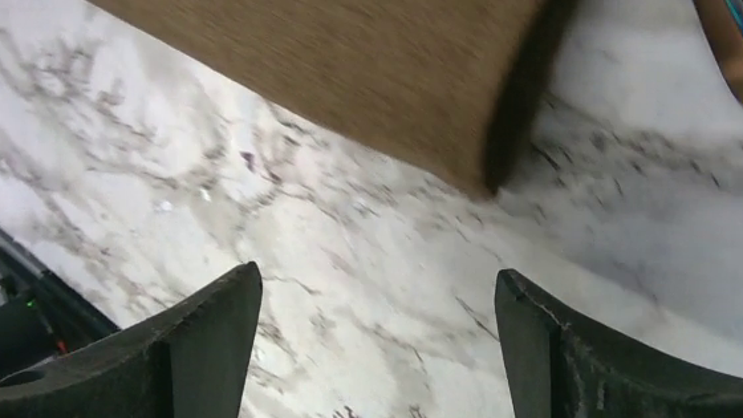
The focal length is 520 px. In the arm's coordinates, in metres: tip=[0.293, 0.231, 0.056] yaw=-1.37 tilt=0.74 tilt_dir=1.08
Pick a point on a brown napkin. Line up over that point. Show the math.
Brown napkin: at (374, 11)
Going straight down, the gripper lands at: (450, 227)
Gap right in the image ≈ -0.017 m
Gap up in the image ≈ 0.071 m
Image right, in the arm's axes = (cos(yaw), sin(yaw)) = (cos(-1.37), sin(-1.37)) = (0.199, -0.980)
Image up, in the arm's axes = (-sin(yaw), cos(yaw)) = (0.980, 0.199)
Move = gap right × image right + gap up × image up = -0.017 × (0.199, -0.980) + 0.071 × (0.980, 0.199) = (0.066, 0.031) m
Goal = tip + move = (0.293, 0.231) + (0.066, 0.031) = (0.359, 0.262) m
Distance to move = √(0.066² + 0.031²) = 0.073 m
Lined up to begin with (within 0.02 m)? 0.073 ≥ 0.02, so no
